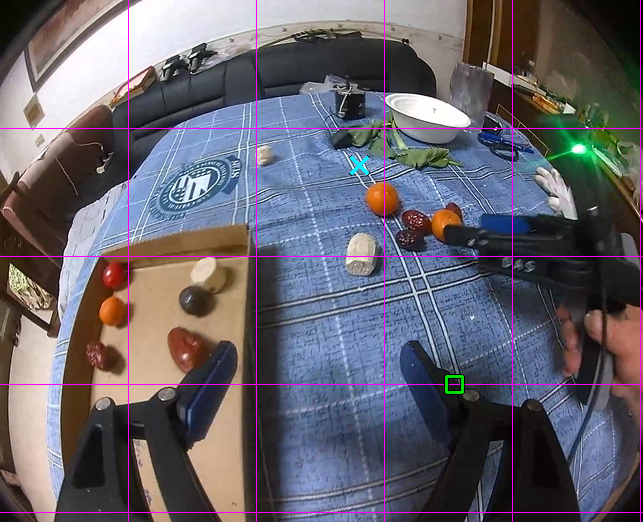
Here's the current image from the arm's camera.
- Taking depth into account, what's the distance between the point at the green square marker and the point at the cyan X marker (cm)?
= 28.7
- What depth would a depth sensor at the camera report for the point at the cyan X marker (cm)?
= 29.6
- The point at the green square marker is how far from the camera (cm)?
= 7.6
